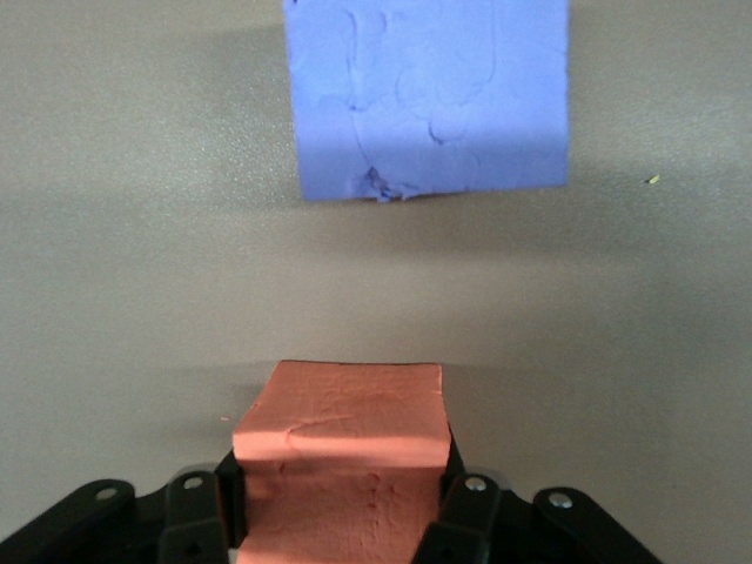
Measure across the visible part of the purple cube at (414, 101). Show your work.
Physical size ≈ 6.1 cm
Opposite edges: (290, 101), (568, 101)
Size in pixels = 568 - 290 = 278 px
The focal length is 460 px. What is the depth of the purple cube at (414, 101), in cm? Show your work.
Distance from the camera = focal length × physical size / size in pixels = 460 × 6.1 / 278 = 10.1 cm
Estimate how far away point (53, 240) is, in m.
0.170
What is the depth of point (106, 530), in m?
0.098
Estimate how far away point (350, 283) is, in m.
0.169
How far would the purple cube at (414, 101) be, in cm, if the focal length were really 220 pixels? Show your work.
Distance from the camera = focal length × physical size / size in pixels = 220 × 6.1 / 278 = 4.8 cm
